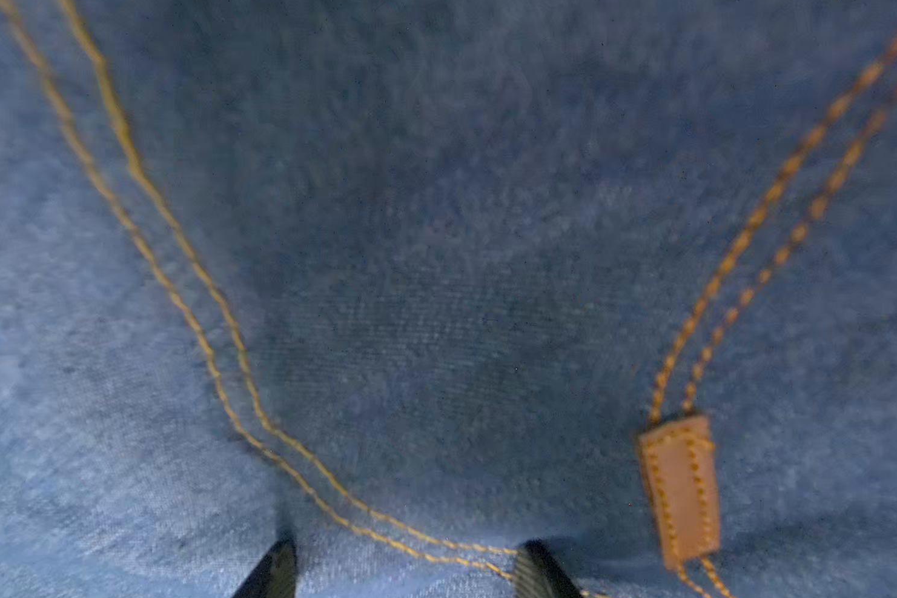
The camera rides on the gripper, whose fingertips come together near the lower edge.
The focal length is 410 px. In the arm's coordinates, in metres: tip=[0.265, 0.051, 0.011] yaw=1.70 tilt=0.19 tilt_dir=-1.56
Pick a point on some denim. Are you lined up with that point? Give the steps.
Denim: at (372, 257)
Going straight down, the gripper lands at: (396, 565)
Offset right in the picture ≈ -0.004 m
Offset up in the picture ≈ 0.069 m
Picture right, in the arm's axes = (cos(yaw), sin(yaw)) = (cos(1.70), sin(1.70)) = (-0.129, 0.992)
Picture up, in the arm's axes = (-sin(yaw), cos(yaw)) = (-0.992, -0.129)
Move = offset right × picture right + offset up × picture up = -0.004 × (-0.129, 0.992) + 0.069 × (-0.992, -0.129) = (-0.068, -0.013) m
Goal = tip + move = (0.265, 0.051) + (-0.068, -0.013) = (0.197, 0.038) m
Distance to move = √((-0.068)² + (-0.013)²) = 0.069 m
Lined up (within 0.02 m)? 0.069 ≥ 0.02, so no
